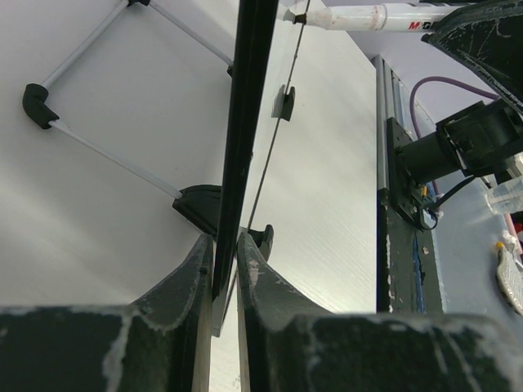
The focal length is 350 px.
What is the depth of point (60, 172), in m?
0.19
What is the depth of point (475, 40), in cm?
12.9
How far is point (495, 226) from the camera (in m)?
0.79
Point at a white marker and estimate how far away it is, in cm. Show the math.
Location: (398, 16)
Edge pixels: (294, 17), (442, 17)
Span in the image = 442 − 294 = 148 px
True span ≈ 5.4 cm
Depth = focal length × true span / span in the image = 350 × 5.4 / 148 = 12.8 cm
